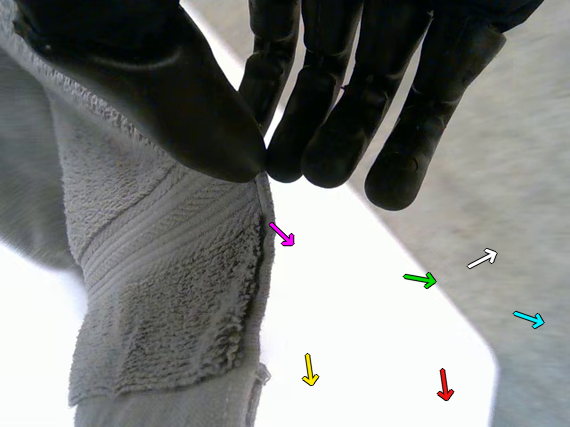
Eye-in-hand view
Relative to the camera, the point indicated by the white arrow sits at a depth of 0.641m.
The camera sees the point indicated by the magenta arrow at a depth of 0.531m.
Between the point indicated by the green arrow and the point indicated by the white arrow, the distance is 0.130m.
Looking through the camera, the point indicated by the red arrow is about 0.513m away.
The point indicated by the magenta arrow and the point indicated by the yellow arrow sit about 0.201m from each other.
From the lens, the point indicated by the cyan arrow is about 0.623m away.
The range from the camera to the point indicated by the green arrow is 0.718m.
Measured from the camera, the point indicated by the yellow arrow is 0.395m away.
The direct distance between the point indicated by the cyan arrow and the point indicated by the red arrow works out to 0.260m.
